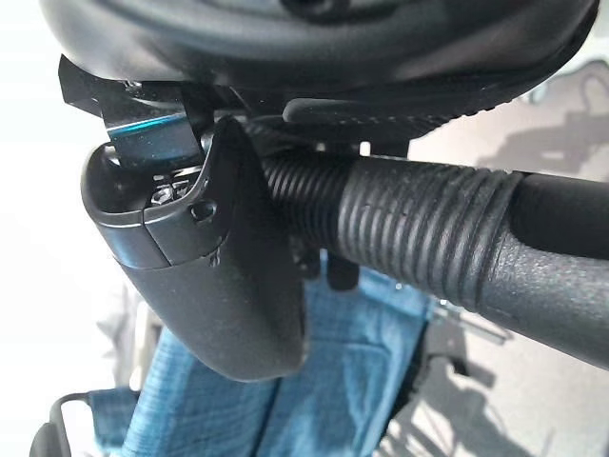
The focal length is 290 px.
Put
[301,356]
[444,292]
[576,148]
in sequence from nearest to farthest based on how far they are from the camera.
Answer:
[444,292], [301,356], [576,148]

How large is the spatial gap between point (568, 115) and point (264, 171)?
0.692 meters

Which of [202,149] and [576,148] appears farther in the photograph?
[576,148]

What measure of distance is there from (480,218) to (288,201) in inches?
1.86

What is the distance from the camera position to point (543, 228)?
0.059m

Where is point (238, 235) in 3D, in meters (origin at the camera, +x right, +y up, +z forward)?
(-0.015, 0.000, 0.065)

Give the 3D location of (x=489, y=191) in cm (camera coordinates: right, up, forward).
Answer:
(4.1, 1.0, 6.4)

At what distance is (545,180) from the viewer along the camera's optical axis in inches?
2.46

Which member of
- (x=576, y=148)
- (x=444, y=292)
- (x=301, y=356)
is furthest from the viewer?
(x=576, y=148)

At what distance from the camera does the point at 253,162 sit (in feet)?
0.234

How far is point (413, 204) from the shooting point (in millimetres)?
69

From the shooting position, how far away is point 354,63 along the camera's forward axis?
0.165 ft

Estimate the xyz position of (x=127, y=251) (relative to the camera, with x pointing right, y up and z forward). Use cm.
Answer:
(-3.8, -0.3, 6.3)

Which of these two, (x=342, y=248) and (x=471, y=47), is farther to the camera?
(x=342, y=248)

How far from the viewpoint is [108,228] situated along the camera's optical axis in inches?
2.33

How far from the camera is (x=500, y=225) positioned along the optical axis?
62mm

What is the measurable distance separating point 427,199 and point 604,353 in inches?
1.73

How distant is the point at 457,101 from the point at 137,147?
0.068 meters

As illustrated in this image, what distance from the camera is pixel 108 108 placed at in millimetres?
61

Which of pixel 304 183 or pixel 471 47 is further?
pixel 304 183

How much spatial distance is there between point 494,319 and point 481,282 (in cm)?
1.0

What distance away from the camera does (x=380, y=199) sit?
73mm

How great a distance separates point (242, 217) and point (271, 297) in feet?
0.085
